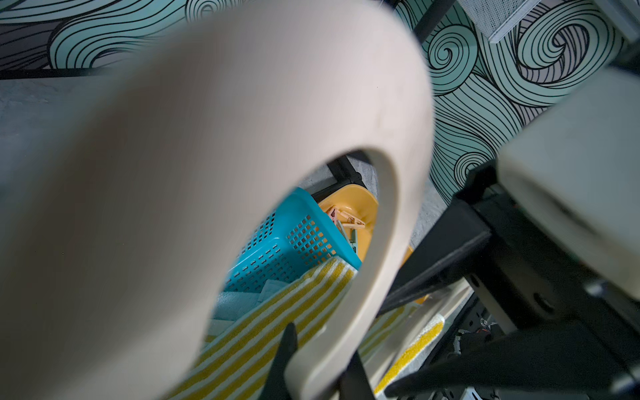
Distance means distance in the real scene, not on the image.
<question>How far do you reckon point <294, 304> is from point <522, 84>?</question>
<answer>65.3 centimetres</answer>
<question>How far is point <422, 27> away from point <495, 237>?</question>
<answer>31.3 centimetres</answer>
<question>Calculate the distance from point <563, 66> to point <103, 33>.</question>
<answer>87.2 centimetres</answer>
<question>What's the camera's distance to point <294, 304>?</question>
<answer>27.7 centimetres</answer>
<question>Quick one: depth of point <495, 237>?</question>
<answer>10.6 centimetres</answer>
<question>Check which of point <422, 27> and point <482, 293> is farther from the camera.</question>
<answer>point <422, 27></answer>
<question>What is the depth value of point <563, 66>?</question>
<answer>45.1 centimetres</answer>
